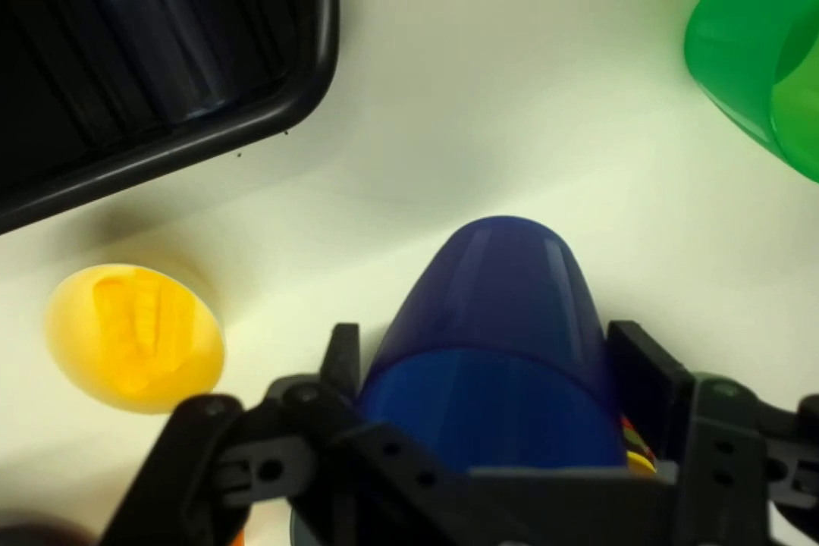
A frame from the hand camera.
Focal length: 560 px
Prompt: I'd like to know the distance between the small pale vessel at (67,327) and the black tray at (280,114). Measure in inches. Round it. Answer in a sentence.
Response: A string stretched from the small pale vessel at (67,327) to the black tray at (280,114) would measure 6 in.

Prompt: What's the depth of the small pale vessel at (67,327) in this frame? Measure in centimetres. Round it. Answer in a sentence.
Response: The z-distance from the camera to the small pale vessel at (67,327) is 26 cm.

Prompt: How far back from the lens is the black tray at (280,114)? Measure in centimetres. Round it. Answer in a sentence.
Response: Measured from the camera, the black tray at (280,114) is 21 cm away.

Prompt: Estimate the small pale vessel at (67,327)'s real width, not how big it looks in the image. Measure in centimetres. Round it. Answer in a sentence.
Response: For the small pale vessel at (67,327), the width is 8 cm.

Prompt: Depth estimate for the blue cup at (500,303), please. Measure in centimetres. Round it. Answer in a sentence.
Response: The blue cup at (500,303) lies at roughly 15 cm from the camera.

